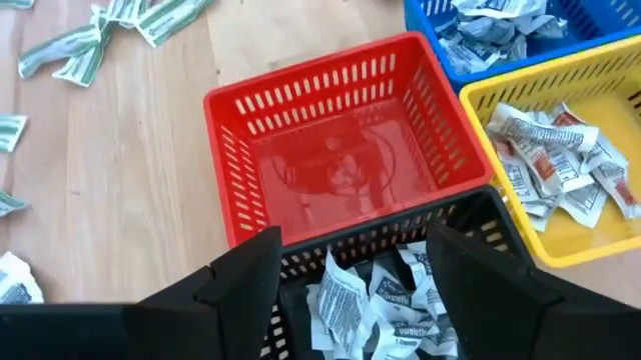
the red tray at (344, 140) how wide
A rough figure will do.
150 mm
Identify the one closer to the camera: the red tray at (344, 140) or the black slotted plastic basket at (473, 213).
the black slotted plastic basket
